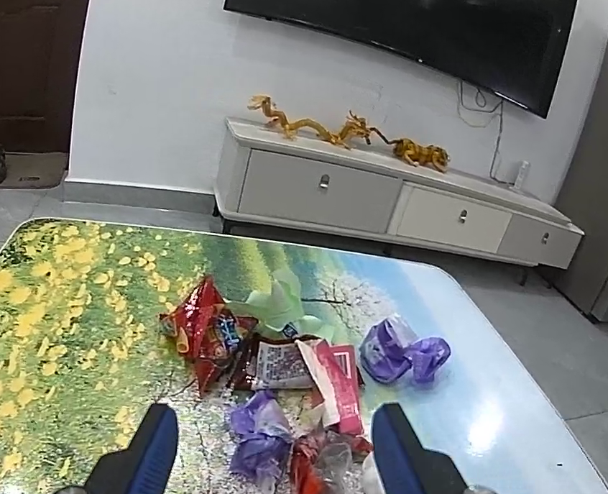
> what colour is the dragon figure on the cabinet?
golden yellow
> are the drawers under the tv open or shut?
shut
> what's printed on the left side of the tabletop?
it has a scene of yellow flowers among green plants.
> I'm wondering how far the pink packet @ 340,380 is from the spot at 90,213. A rough figure will do.
Estimated: 5 feet.
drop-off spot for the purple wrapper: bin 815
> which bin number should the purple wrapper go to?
bin 815
